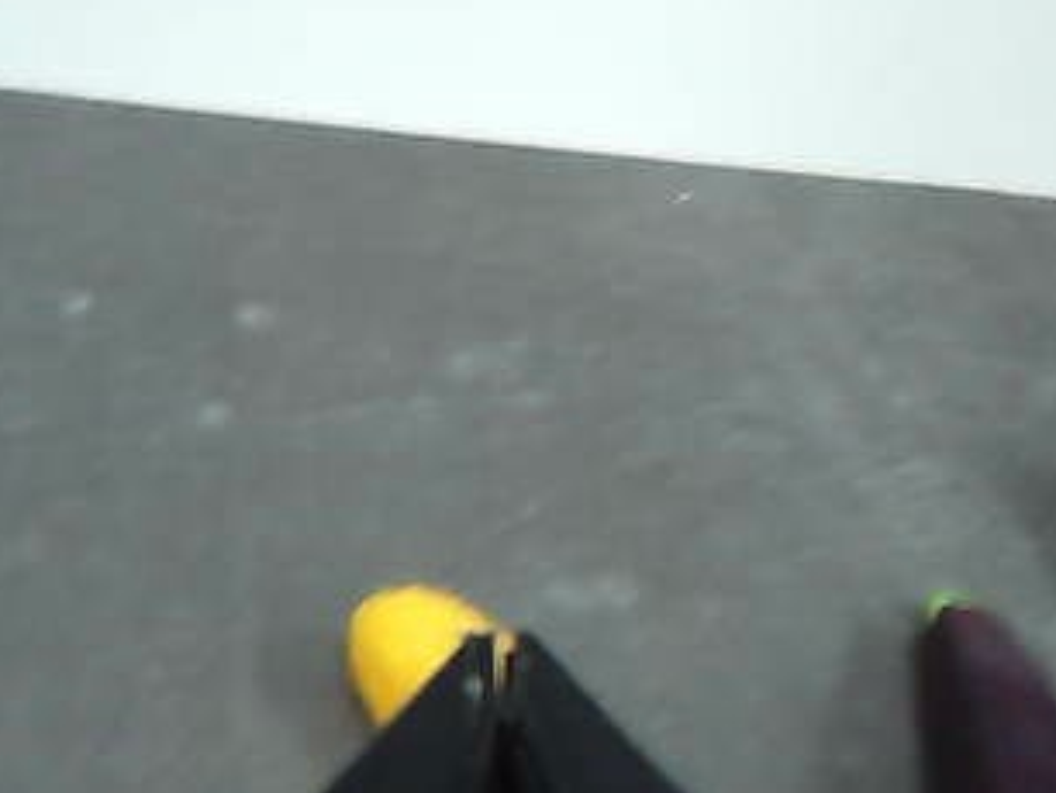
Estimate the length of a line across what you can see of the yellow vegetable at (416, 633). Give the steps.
True size ≈ 3.7 cm
Opposite edges: (351, 676), (467, 601)
Apparent size = sqrt((467 - 351)^2 + (676 - 601)^2) = 138 px
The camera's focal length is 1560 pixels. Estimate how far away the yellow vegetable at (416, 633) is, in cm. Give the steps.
Depth = focal length * true size / apparent size = 1560 * 3.7 / 138 = 41.8 cm
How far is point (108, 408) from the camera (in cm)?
51.5
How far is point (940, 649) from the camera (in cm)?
46.6
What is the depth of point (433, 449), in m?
0.531
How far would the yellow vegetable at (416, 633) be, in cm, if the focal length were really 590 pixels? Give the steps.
Depth = focal length * true size / apparent size = 590 * 3.7 / 138 = 15.8 cm
